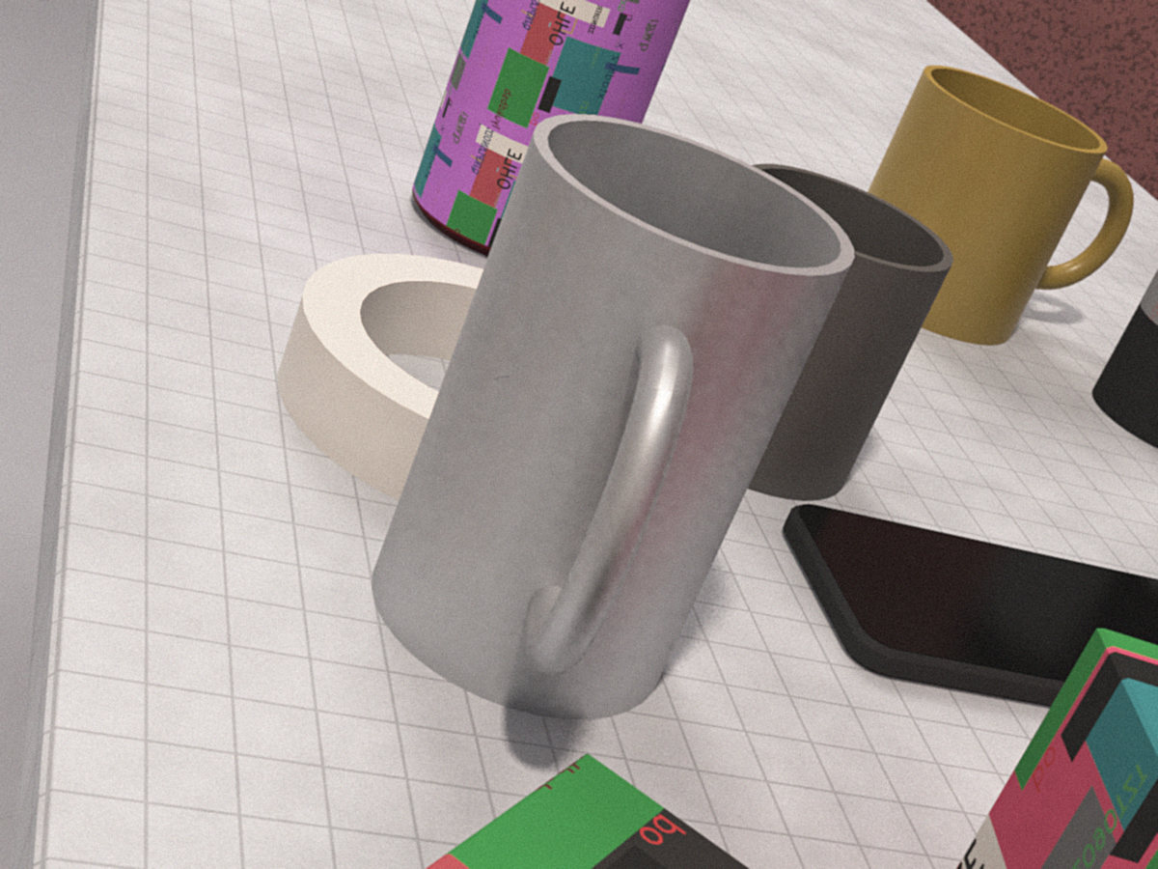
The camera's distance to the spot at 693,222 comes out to 16.2 inches.
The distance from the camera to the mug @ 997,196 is 26.8 inches.
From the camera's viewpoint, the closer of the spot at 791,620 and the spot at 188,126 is the spot at 791,620.
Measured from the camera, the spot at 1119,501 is 24.5 inches away.
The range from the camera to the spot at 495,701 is 15.4 inches.
